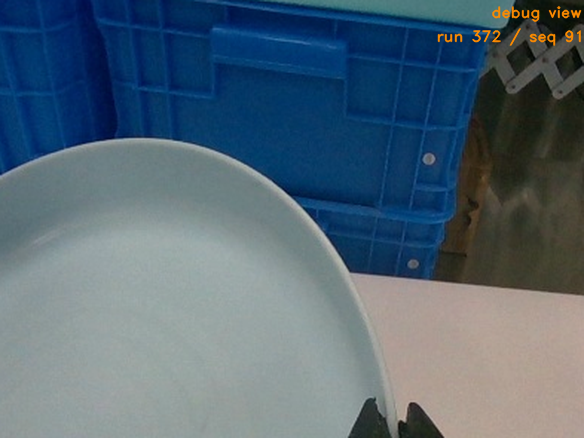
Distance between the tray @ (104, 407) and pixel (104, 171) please Approx. 6.1 centimetres
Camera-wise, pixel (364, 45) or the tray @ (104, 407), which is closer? The tray @ (104, 407)
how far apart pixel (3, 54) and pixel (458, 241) Approx. 72.9 centimetres
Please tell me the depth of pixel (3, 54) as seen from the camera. Approx. 47.5 centimetres
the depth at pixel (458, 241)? Approx. 98.8 centimetres
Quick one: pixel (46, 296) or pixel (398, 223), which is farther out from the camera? Pixel (398, 223)
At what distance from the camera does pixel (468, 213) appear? Approx. 96.6 centimetres
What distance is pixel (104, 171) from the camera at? Approx. 16.3 centimetres
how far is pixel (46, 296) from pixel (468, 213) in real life Approx. 87.5 centimetres
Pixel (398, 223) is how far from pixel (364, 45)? Approx. 15.7 centimetres
